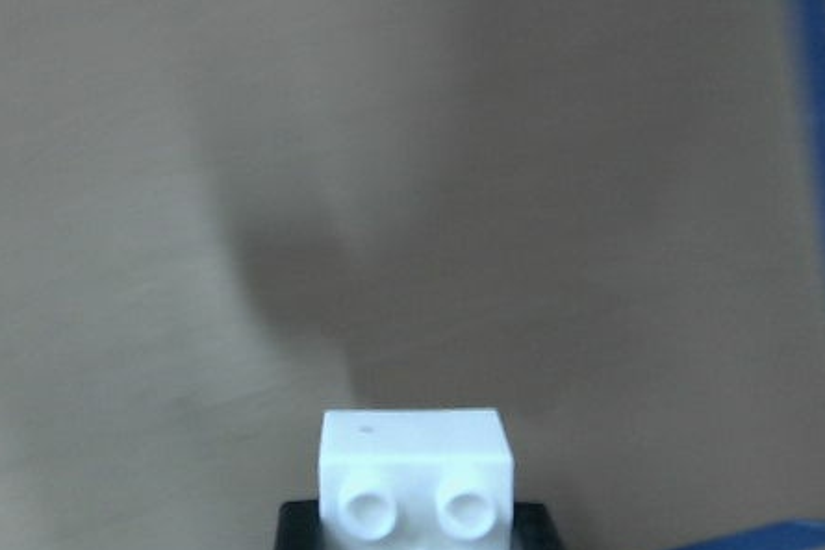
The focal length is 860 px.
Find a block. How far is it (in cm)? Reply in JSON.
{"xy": [414, 484], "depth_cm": 14.1}
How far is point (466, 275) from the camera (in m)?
0.217
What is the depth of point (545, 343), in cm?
21.9
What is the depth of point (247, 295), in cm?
22.0
